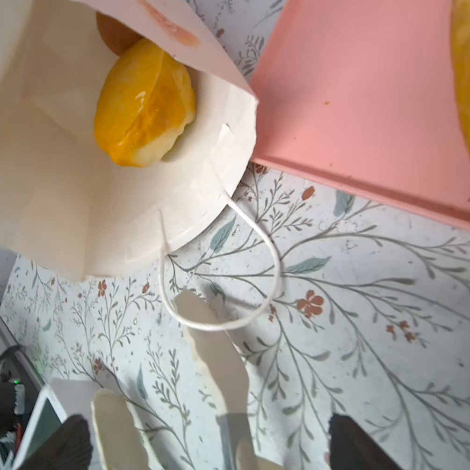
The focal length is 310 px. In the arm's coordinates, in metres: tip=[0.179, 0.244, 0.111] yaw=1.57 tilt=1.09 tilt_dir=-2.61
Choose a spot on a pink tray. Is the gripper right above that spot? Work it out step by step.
Pink tray: pixel (348, 78)
Spot straight below the gripper: (342, 418)
Gap right in the picture ≈ 0.040 m
Gap up in the picture ≈ 0.183 m
Picture right, in the arm's axes = (cos(yaw), sin(yaw)) = (cos(1.57), sin(1.57)) = (0.001, 1.000)
Picture up, in the arm's axes = (-sin(yaw), cos(yaw)) = (-1.000, 0.001)
Move = gap right * picture right + gap up * picture up = 0.040 * (0.001, 1.000) + 0.183 * (-1.000, 0.001) = (-0.183, 0.040) m
New position = tip + move = (0.179, 0.244) + (-0.183, 0.040) = (-0.004, 0.284) m
Distance to move = sqrt((-0.183)^2 + 0.040^2) = 0.187 m
Lined up (within 0.02 m)? 0.187 >= 0.02, so no
